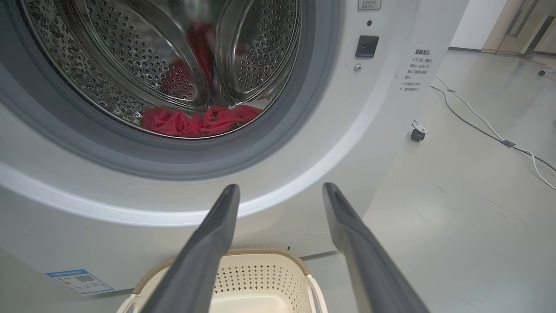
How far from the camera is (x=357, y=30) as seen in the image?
0.664ft

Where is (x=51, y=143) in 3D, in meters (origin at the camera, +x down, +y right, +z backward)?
(-0.022, -0.224, -0.197)

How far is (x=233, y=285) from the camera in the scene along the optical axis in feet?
1.321

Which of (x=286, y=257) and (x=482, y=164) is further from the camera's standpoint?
(x=482, y=164)

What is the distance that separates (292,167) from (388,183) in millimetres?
603

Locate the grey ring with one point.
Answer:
(200,159)

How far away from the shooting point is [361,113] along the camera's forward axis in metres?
0.254

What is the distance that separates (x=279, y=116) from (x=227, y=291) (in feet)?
1.166

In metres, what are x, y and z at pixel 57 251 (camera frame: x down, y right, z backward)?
(0.123, -0.319, -0.286)

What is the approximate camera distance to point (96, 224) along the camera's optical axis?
0.261 meters

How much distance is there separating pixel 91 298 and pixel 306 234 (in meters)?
0.436

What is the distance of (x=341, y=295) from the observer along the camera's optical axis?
0.460 m

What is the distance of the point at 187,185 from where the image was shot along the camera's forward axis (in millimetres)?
262

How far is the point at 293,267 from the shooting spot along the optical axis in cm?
34.0

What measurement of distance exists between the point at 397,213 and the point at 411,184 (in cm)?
16.5

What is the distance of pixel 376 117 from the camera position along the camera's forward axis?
242 mm

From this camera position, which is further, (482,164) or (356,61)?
(482,164)

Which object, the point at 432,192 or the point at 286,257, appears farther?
the point at 432,192
